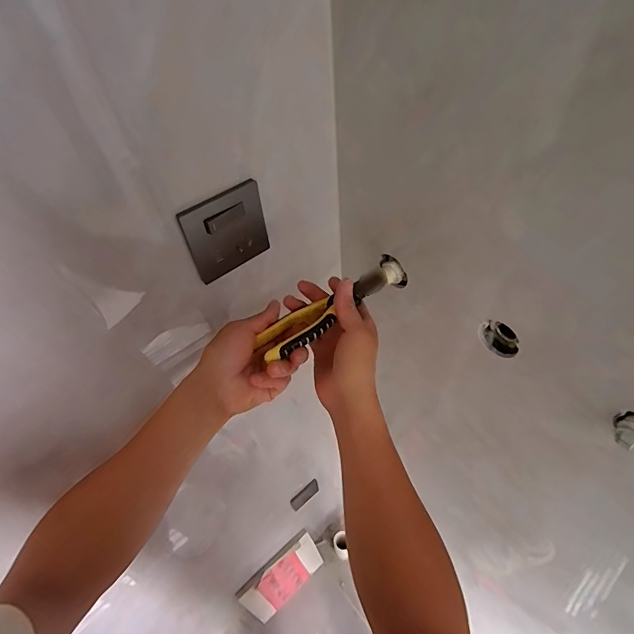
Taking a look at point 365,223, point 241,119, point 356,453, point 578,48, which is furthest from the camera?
point 365,223

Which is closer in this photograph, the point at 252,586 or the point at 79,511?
the point at 79,511

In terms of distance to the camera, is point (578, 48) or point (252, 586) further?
point (252, 586)

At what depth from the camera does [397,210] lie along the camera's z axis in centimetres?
43.1

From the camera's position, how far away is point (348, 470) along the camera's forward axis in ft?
1.370

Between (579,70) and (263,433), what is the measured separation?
5.394ft

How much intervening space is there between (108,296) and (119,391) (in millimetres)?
117

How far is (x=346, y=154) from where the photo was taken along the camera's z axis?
0.439m

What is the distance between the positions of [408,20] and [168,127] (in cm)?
20.3

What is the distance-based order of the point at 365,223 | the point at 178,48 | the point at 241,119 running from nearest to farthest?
the point at 178,48, the point at 241,119, the point at 365,223

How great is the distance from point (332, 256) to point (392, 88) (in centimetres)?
23.1

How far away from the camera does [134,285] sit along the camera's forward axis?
1.248 feet

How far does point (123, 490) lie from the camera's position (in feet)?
1.229

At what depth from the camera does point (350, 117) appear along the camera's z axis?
1.324ft

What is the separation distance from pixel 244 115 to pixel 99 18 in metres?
0.134

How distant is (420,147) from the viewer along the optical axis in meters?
0.359

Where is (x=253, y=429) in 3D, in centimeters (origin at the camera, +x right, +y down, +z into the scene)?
(-27.2, 48.5, 171.4)

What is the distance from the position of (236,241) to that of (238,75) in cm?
15.0

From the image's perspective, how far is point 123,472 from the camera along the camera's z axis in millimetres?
377

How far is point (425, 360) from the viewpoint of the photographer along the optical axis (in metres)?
0.569

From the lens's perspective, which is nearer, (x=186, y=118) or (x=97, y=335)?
(x=186, y=118)

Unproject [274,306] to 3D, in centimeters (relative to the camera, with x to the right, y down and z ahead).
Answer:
(-5.0, -1.2, 47.1)

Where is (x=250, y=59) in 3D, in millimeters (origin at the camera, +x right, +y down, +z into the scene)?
(-56, -216, 333)
